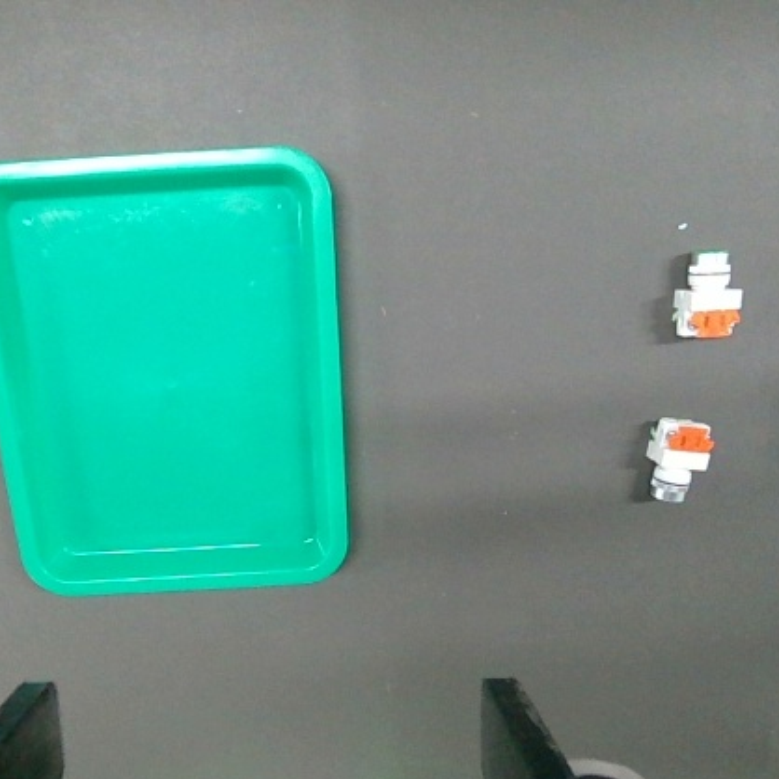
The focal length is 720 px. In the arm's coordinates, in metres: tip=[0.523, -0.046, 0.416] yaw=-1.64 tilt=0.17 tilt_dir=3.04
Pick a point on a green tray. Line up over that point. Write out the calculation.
Green tray: at (153, 293)
Spot straight below the gripper: (308, 396)
Offset right in the image ≈ -0.116 m
Offset up in the image ≈ 0.081 m
Image right, in the arm's axes = (cos(yaw), sin(yaw)) = (cos(-1.64), sin(-1.64)) = (-0.069, -0.998)
Image up, in the arm's axes = (-sin(yaw), cos(yaw)) = (0.998, -0.069)
Move = offset right × image right + offset up × image up = -0.116 × (-0.069, -0.998) + 0.081 × (0.998, -0.069) = (0.089, 0.110) m
Goal = tip + move = (0.523, -0.046) + (0.089, 0.110) = (0.612, 0.064) m
Length of the move = √(0.089² + 0.110²) = 0.141 m
Lined up before the move (within 0.02 m)? 0.141 ≥ 0.02, so no
